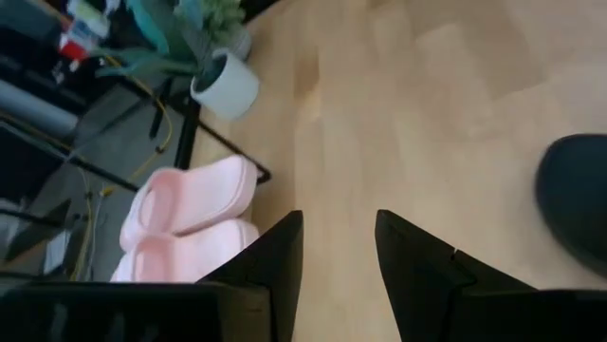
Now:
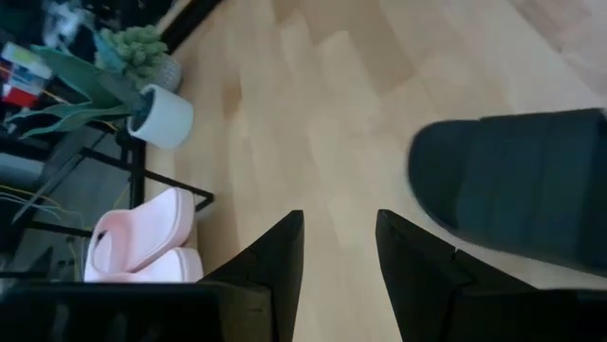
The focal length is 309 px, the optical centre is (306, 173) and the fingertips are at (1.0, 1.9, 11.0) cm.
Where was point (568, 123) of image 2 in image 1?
out of view
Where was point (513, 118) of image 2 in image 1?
out of view
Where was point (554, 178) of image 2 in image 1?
out of view
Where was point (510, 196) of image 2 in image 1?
out of view
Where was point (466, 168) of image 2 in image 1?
out of view
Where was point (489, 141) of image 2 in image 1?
out of view
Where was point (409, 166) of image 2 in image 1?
[538, 181]
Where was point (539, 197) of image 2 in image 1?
out of view
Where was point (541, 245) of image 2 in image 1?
out of view
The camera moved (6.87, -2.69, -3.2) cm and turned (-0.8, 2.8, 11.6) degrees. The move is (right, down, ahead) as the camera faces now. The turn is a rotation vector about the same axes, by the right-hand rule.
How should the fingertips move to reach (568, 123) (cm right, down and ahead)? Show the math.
Match in image 1: out of view, so can't triangulate
Depth by eye ≈ 17.6 cm
Right of the camera ≈ 15.2 cm
Down from the camera ≈ -2.9 cm
Offset = (right, down, depth) - fingertips = (15.2, -2.9, 17.6) - (1.0, 1.9, 11.0) = (14.2, -4.8, 6.6) cm
If I closed now, would that point be between the fingertips? no
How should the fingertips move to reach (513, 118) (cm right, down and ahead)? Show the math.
Match in image 1: out of view, so can't triangulate
Depth by eye ≈ 20.2 cm
Right of the camera ≈ 13.8 cm
Down from the camera ≈ -3.7 cm
Offset = (right, down, depth) - fingertips = (13.8, -3.7, 20.2) - (1.0, 1.9, 11.0) = (12.8, -5.6, 9.2) cm
If I closed now, would that point be between the fingertips? no
